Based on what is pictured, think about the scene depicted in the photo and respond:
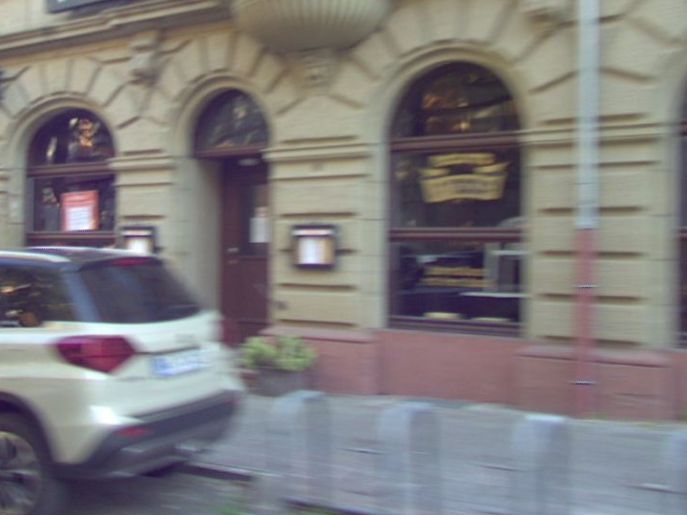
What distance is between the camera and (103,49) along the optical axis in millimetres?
11712

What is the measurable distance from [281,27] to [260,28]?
0.32 m

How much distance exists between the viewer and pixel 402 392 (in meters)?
9.93

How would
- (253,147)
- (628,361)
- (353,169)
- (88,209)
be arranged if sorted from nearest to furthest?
(628,361)
(353,169)
(253,147)
(88,209)

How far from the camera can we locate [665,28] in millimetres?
8709

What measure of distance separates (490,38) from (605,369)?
308 cm

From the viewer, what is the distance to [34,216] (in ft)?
43.2

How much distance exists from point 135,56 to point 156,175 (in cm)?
147

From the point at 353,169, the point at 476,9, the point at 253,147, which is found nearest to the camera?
the point at 476,9

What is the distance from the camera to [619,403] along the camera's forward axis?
8.83m

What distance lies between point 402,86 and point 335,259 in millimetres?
1830

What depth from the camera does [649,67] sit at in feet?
28.7

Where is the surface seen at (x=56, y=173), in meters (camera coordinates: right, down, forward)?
(-3.91, -1.13, 12.62)

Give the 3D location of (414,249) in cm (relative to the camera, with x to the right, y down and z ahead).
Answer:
(77, -10, 1155)

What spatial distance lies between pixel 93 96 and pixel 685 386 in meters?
7.24

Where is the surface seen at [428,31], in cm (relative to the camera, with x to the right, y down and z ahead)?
(79, -214, 967)

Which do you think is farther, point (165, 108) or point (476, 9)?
point (165, 108)

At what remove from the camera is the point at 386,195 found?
10235 millimetres

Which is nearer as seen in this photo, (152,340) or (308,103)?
(152,340)

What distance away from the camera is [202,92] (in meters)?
11.1

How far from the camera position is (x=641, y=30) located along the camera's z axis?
8.74m

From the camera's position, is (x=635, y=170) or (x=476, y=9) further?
(x=476, y=9)

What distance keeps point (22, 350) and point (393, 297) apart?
18.6 feet
